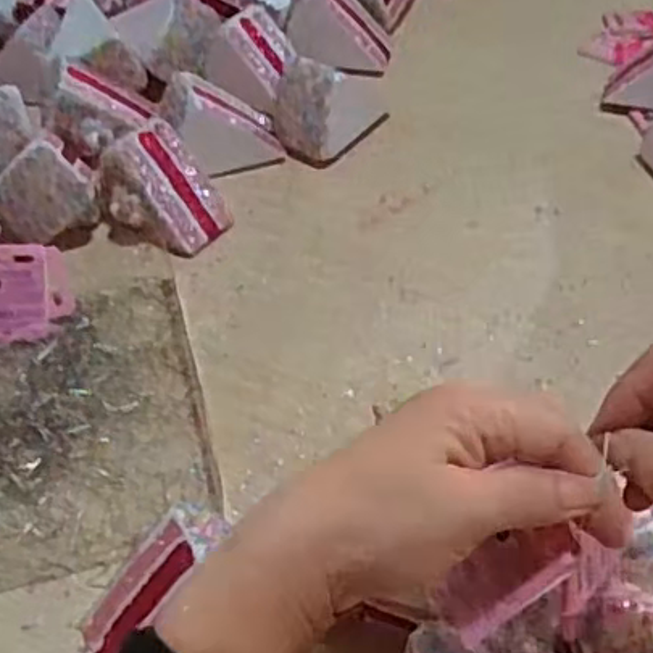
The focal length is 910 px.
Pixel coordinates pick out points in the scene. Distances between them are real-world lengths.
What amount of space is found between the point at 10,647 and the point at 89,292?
0.236m

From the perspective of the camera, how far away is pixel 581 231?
0.635m

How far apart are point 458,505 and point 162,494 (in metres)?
0.262

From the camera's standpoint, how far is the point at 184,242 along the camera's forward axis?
626mm

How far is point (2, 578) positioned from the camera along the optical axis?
0.471 meters

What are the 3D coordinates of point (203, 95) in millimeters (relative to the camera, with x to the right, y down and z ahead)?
(-87, -163, 657)

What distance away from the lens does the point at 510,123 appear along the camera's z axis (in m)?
0.719

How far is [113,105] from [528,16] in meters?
0.382

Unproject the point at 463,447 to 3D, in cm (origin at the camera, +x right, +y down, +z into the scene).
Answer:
(4.5, 4.0, 29.9)

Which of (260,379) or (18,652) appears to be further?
(260,379)

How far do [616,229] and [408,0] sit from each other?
12.26 inches

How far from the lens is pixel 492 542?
1.183 feet

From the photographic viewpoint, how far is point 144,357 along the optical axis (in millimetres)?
570

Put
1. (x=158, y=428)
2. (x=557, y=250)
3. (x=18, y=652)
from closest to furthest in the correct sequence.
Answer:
1. (x=18, y=652)
2. (x=158, y=428)
3. (x=557, y=250)

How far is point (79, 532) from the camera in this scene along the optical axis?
1.601ft

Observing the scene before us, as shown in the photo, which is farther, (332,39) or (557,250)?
(332,39)

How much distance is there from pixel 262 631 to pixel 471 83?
584 mm

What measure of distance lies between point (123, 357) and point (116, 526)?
11.7cm

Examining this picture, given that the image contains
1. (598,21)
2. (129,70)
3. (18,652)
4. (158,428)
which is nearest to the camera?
(18,652)

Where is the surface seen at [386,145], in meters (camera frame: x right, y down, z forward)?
(0.046, -0.138, 0.707)

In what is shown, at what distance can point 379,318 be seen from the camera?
1.924 ft

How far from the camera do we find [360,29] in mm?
758

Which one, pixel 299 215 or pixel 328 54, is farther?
pixel 328 54
